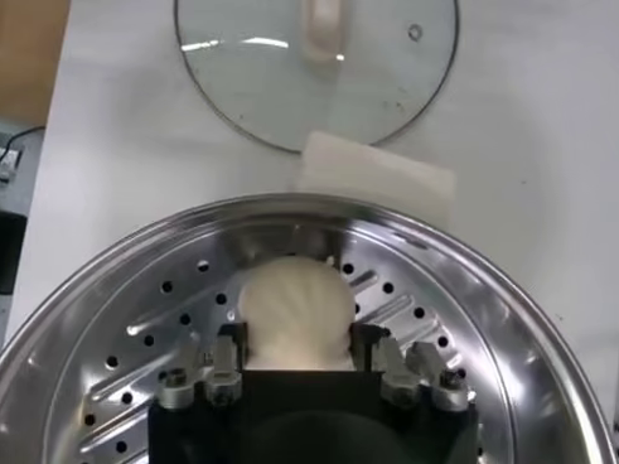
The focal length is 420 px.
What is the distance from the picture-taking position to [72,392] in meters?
0.226

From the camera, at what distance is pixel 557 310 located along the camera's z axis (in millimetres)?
426

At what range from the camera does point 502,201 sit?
42.7cm

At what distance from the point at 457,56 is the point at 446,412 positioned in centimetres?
38.5

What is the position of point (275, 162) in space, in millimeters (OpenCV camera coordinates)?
(-34, -68, 404)

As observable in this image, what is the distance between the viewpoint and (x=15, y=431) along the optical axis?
191 mm

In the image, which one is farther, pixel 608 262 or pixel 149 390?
pixel 608 262

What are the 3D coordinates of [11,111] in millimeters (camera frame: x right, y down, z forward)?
(-835, -338, 1110)

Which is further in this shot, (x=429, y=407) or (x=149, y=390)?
(x=149, y=390)

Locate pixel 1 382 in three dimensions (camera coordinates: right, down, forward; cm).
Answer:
(-13.1, 6.4, 16.6)

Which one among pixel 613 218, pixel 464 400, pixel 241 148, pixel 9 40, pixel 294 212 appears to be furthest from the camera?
pixel 9 40

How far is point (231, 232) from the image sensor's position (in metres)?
0.246

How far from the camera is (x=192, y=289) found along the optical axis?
24.5 centimetres

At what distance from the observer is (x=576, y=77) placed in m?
0.445

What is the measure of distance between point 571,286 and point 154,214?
41.4 cm

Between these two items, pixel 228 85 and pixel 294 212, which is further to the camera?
pixel 228 85

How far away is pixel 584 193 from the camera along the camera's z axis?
43.7 cm

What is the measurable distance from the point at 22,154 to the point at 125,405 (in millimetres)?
865

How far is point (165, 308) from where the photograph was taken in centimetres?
24.2

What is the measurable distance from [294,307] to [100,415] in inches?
5.10

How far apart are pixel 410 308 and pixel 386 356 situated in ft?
0.281

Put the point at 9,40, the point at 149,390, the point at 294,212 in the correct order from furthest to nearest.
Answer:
1. the point at 9,40
2. the point at 149,390
3. the point at 294,212

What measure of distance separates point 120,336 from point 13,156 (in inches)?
34.35
